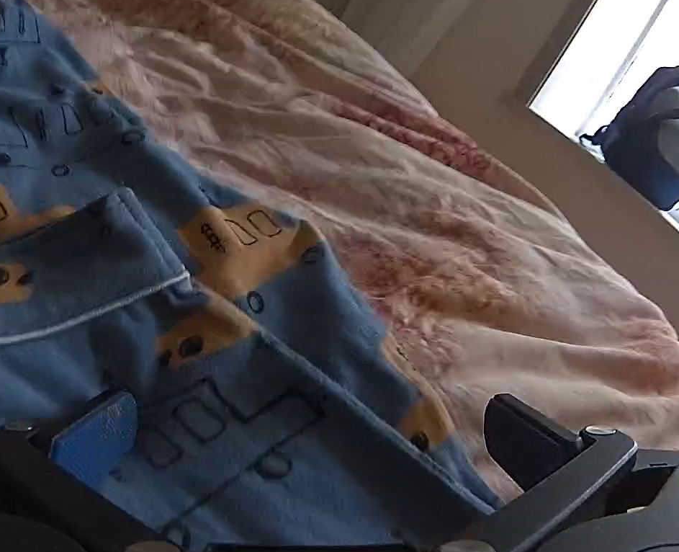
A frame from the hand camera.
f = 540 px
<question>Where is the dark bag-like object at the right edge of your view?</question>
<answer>It is next to the bright window.</answer>
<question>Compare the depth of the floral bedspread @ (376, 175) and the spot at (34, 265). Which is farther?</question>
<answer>Looks like the floral bedspread @ (376, 175).</answer>
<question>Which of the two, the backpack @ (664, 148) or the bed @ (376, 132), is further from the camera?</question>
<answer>The backpack is further away.</answer>
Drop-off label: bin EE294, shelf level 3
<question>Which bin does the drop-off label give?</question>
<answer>Bin EE294.</answer>
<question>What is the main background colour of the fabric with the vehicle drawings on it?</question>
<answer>Blue.</answer>
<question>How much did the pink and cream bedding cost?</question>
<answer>I can't tell from the photo.</answer>
